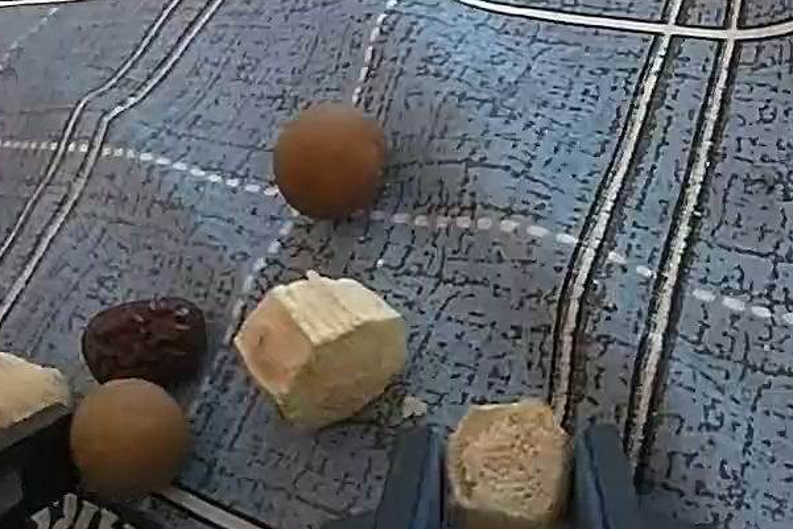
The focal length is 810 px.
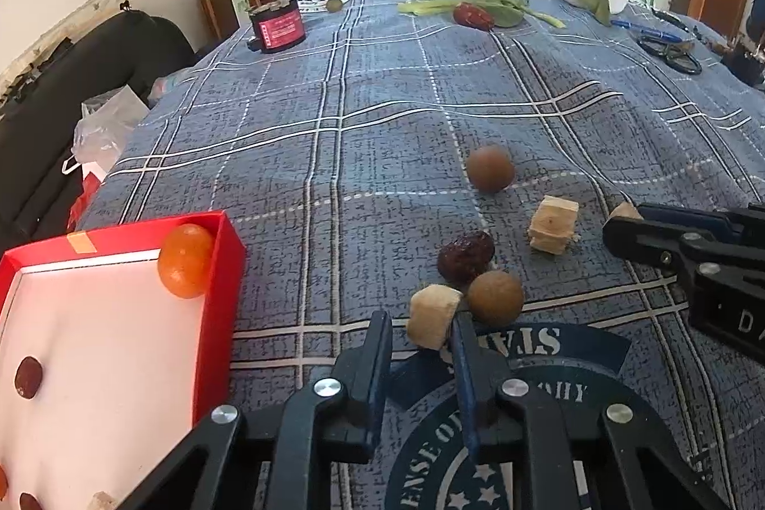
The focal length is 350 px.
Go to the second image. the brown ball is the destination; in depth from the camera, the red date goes closer
